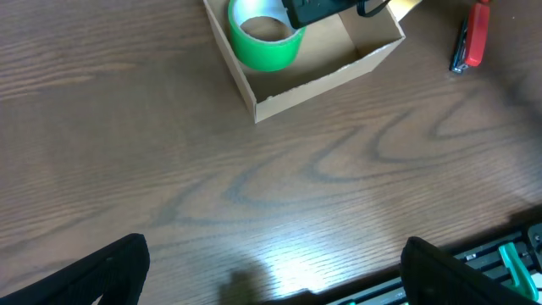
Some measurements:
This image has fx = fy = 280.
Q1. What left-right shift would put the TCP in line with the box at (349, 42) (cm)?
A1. 11.5 to the right

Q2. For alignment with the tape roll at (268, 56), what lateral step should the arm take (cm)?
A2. 0.6 to the left

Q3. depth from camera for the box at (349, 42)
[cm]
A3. 41.2

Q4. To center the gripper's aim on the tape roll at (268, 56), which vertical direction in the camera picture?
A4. up

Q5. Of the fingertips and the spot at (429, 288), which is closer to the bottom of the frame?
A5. The spot at (429, 288)

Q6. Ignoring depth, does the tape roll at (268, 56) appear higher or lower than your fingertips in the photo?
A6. Higher

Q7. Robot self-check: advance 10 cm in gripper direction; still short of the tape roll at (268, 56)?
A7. Yes

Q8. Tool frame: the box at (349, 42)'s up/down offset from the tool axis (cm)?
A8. 4.0 up

